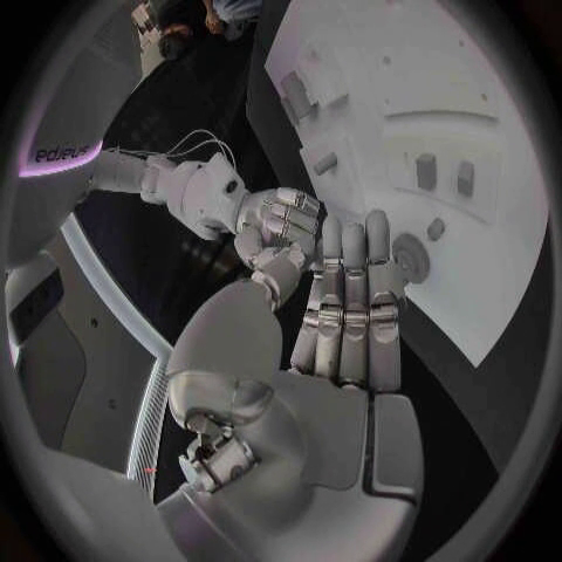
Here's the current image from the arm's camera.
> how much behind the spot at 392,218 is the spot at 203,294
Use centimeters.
132.3cm
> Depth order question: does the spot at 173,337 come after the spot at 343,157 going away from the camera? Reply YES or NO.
YES
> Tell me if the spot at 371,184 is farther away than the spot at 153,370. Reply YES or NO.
NO
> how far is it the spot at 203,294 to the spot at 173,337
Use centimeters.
73.8cm
